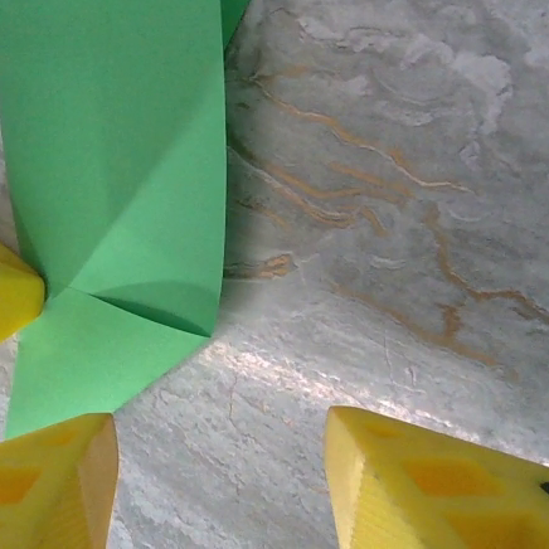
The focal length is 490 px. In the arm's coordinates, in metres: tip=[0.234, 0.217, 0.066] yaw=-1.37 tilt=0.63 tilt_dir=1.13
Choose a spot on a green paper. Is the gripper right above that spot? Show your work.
Green paper: pixel (113, 146)
Where the gripper would land: (313, 358)
Offset right in the image ~ -0.061 m
Offset up in the image ~ 0.063 m
Image right, in the arm's axes = (cos(yaw), sin(yaw)) = (cos(-1.37), sin(-1.37)) = (0.199, -0.980)
Image up, in the arm's axes = (-sin(yaw), cos(yaw)) = (0.980, 0.199)
Move = offset right * image right + offset up * image up = -0.061 * (0.199, -0.980) + 0.063 * (0.980, 0.199) = (0.050, 0.072) m
Goal = tip + move = (0.234, 0.217) + (0.050, 0.072) = (0.284, 0.289) m
Distance to move = sqrt(0.050**2 + 0.072**2) = 0.088 m
Lined up (within 0.02 m)? 0.088 >= 0.02, so no
